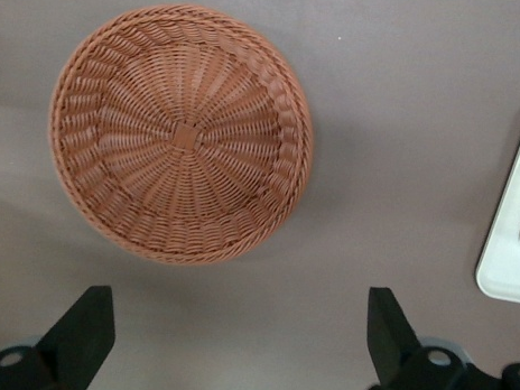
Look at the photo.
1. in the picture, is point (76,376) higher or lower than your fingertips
lower
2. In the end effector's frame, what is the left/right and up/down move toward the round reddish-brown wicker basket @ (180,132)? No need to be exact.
left 10 centimetres, then up 2 centimetres
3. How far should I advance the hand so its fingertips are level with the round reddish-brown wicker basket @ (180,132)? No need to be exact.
about 36 centimetres
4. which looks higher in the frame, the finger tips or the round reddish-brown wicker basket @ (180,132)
the round reddish-brown wicker basket @ (180,132)
